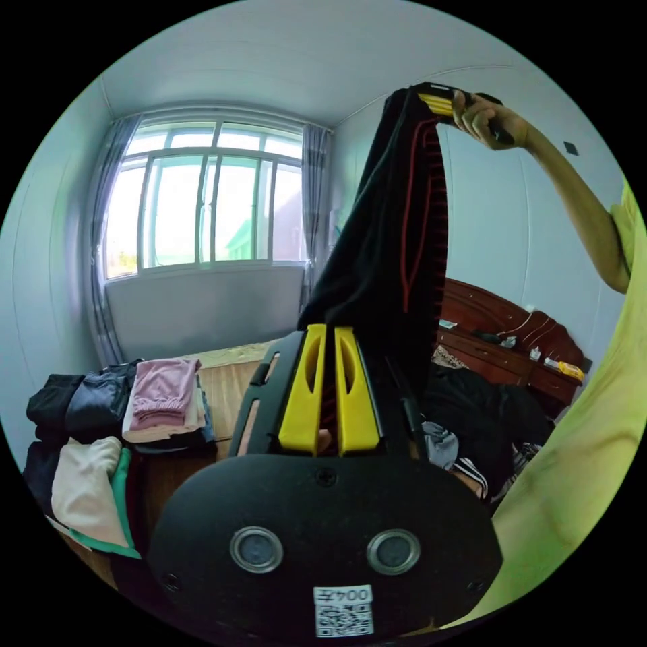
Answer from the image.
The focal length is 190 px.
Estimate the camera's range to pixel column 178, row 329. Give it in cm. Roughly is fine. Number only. 224
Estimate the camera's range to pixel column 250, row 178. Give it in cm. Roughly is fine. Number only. 217
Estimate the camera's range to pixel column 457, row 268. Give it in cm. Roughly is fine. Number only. 151
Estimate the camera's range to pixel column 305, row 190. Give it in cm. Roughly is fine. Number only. 259
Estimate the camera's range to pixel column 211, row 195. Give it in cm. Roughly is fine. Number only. 197
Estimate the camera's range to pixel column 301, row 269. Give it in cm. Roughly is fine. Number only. 303
